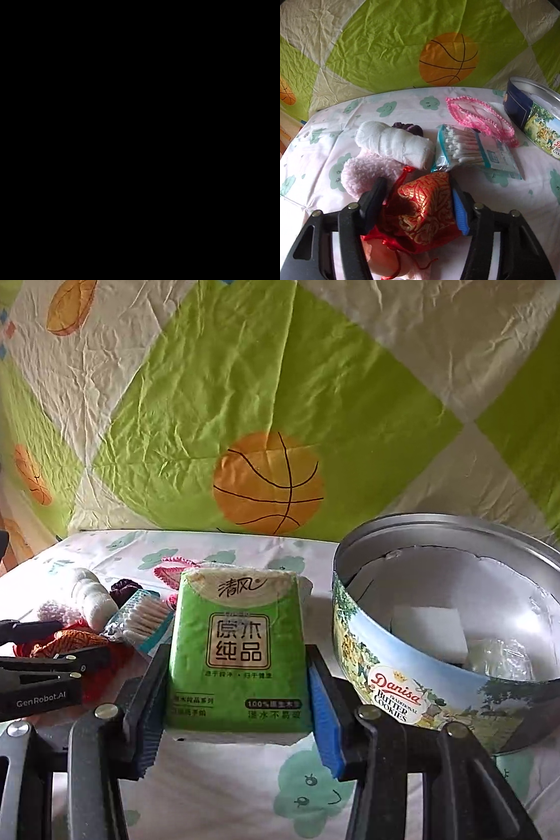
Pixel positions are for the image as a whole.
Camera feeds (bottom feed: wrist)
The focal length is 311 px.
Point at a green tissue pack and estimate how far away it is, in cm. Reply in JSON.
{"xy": [239, 653], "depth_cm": 10.4}
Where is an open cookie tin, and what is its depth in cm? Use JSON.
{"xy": [459, 694], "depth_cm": 11.9}
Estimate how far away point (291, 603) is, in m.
0.12
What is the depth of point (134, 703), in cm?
7.8
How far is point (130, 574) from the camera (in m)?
0.41
